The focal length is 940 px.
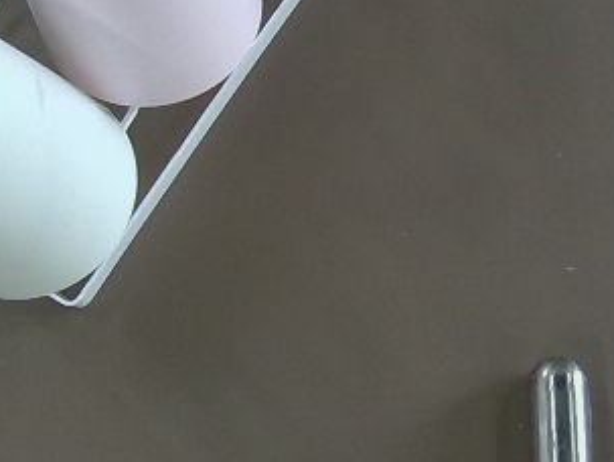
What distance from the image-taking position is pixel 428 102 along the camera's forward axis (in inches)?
16.02

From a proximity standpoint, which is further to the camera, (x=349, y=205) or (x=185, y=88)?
(x=349, y=205)

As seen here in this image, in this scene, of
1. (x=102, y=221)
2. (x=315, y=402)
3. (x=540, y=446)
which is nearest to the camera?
(x=102, y=221)

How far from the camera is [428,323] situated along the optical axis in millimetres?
394

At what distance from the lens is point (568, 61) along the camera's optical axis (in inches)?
15.92

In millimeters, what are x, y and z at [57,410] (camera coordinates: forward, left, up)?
(401, 102, -74)

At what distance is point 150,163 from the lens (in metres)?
0.41

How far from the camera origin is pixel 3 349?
1.331 feet

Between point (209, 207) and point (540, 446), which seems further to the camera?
point (209, 207)

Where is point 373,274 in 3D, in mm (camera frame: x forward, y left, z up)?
(398, -28, -18)

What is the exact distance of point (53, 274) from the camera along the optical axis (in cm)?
30.4

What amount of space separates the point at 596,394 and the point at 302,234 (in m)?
0.14

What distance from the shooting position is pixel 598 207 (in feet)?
1.30

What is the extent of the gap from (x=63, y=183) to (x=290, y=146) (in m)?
0.14

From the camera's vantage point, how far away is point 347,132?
1.337ft

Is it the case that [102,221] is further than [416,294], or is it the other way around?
[416,294]

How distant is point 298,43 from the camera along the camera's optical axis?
0.41m

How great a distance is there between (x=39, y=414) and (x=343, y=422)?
12.5 centimetres

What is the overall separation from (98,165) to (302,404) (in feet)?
0.48

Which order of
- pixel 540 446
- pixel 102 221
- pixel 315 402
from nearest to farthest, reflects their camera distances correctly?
pixel 102 221, pixel 540 446, pixel 315 402

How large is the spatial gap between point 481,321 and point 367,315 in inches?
1.88

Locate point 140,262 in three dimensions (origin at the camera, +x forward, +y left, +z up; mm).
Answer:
(406, 70, -13)

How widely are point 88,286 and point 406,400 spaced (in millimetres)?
140
